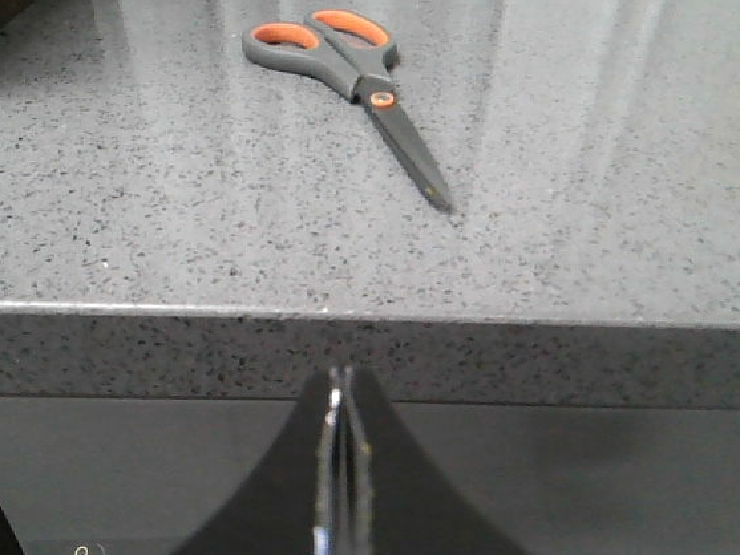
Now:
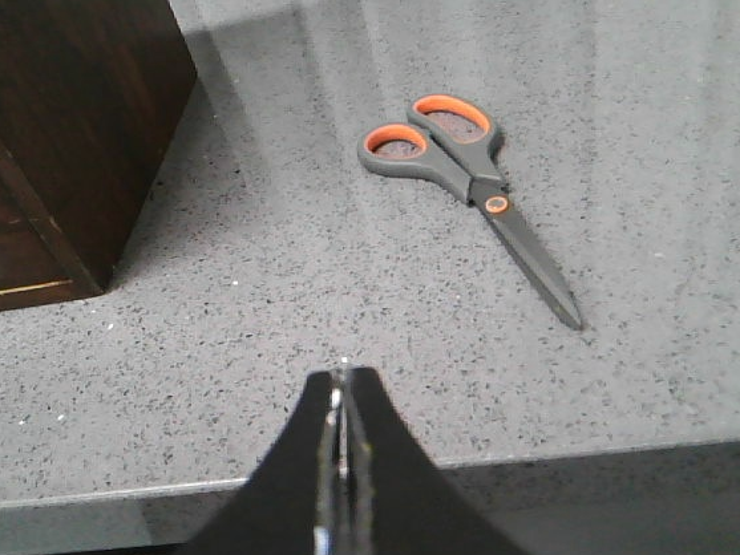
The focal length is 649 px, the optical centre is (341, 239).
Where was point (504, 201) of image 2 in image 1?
[390, 97]
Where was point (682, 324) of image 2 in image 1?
[554, 222]
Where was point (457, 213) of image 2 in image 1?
[339, 107]
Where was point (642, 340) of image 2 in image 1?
[511, 230]
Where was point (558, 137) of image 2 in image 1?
[455, 67]
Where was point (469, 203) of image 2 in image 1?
[353, 100]
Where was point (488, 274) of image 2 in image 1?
[360, 158]
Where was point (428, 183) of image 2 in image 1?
[313, 80]
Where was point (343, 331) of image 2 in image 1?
[182, 183]
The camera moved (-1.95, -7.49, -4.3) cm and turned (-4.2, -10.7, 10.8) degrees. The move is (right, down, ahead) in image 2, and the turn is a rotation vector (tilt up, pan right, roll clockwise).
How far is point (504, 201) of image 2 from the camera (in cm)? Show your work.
Match in image 1: (390, 97)
Lens distortion: small
Corrected for the turn = (390, 97) rotated by (4.2, 10.7, -10.8) degrees = (483, 23)
Shift in y = 23 − 201 = -178 px
Pixels from centre = 23 − 239 = -216 px
Depth = (focal length × move down − pixels from centre × move ahead) / shift = (649 × (-7.49) − (-216) × (-4.3)) / (-178) = (-4861.01 − 928.8) / (-178) = -5789.81 / (-178) = 32.5 cm
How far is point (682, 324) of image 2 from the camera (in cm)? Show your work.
Match in image 1: (554, 222)
Lens distortion: small
Corrected for the turn = (554, 222) rotated by (4.2, 10.7, -10.8) degrees = (688, 115)
Shift in y = 115 − 324 = -209 px
Pixels from centre = 115 − 239 = -124 px
Depth = (focal length × move down − pixels from centre × move ahead) / shift = (649 × (-7.49) − (-124) × (-4.3)) / (-209) = (-4861.01 − 533.2) / (-209) = -5394.21 / (-209) = 25.8 cm
